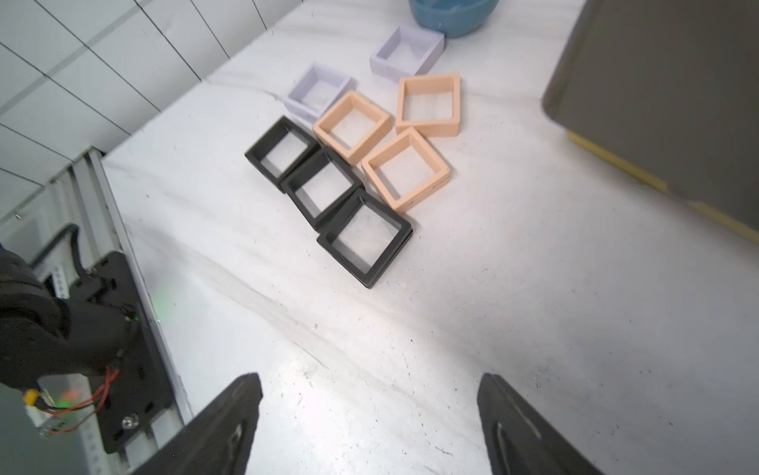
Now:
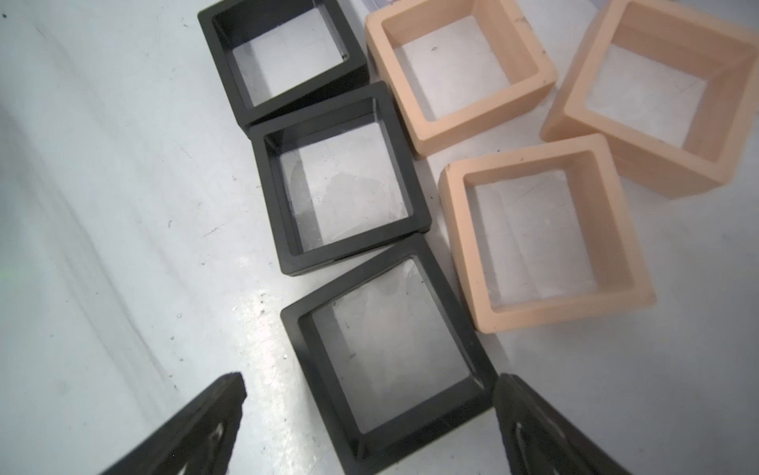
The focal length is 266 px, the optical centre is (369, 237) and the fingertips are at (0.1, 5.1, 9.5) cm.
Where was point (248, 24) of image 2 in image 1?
[264, 149]
